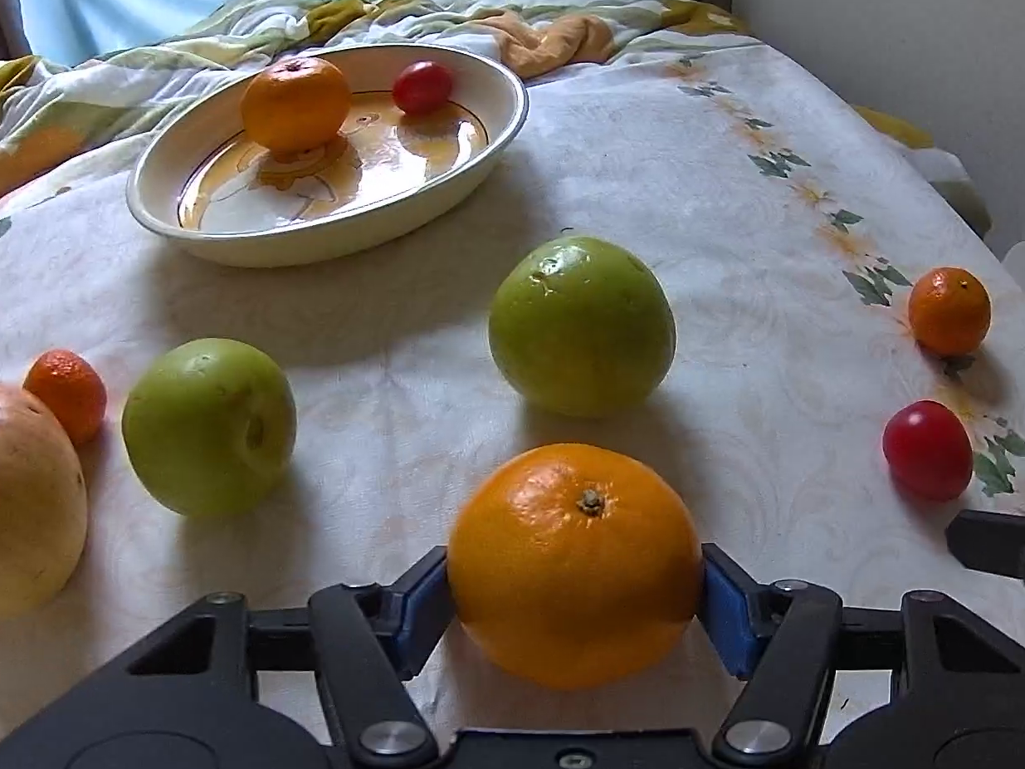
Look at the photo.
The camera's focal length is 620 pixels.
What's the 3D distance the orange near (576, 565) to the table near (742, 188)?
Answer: around 23.5 centimeters
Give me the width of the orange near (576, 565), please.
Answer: around 5.2 centimeters
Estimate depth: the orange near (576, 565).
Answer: around 11.2 centimeters
